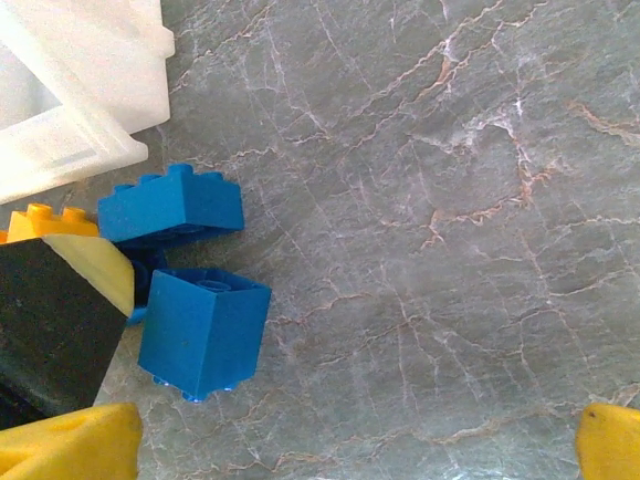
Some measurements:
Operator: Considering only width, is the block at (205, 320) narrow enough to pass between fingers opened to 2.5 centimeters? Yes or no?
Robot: no
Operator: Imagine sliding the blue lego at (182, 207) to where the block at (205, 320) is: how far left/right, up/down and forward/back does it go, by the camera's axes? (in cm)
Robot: 1.0 centimeters to the right, 3.9 centimeters down, 0.5 centimeters back
